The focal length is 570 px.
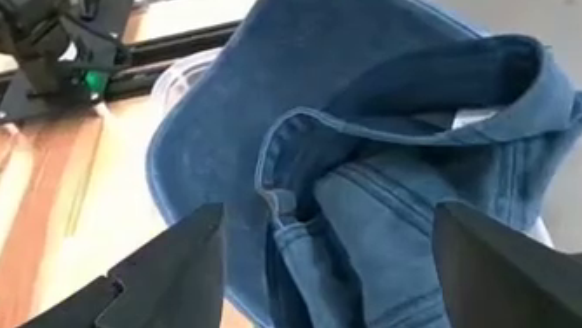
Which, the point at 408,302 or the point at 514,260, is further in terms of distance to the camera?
the point at 408,302

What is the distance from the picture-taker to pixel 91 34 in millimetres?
647

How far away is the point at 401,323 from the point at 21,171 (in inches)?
18.22

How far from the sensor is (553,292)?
7.1cm

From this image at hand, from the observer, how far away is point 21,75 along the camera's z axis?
633 millimetres

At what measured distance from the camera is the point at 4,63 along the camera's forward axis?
27.99 inches

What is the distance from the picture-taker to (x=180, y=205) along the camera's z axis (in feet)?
0.97

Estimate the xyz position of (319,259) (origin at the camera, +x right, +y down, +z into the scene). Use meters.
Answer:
(0.013, 0.042, 0.254)

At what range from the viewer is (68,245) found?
48.8cm

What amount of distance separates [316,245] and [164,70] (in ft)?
1.32

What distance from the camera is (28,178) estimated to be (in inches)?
21.93

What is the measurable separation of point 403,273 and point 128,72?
46.5 centimetres

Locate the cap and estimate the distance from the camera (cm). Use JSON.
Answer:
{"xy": [347, 292], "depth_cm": 24.8}

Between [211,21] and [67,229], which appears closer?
[67,229]

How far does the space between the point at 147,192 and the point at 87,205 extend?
5.8cm

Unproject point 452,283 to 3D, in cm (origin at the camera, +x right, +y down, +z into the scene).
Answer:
(2.8, 2.0, 9.9)

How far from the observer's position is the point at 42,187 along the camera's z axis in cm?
54.5

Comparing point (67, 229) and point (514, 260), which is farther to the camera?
point (67, 229)
